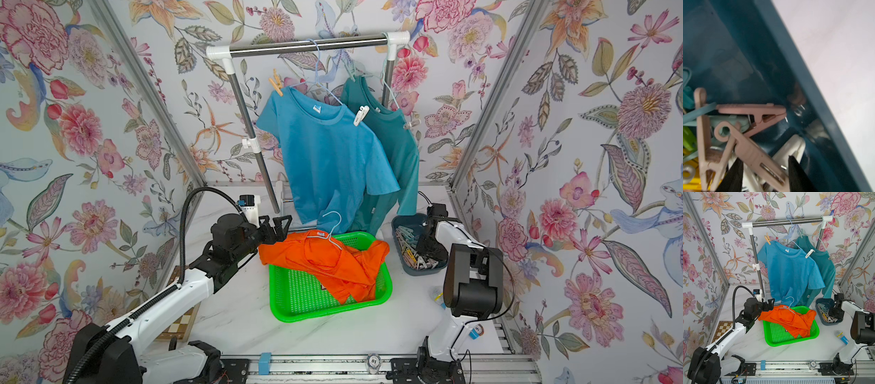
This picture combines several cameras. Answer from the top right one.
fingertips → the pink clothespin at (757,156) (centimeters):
1.3
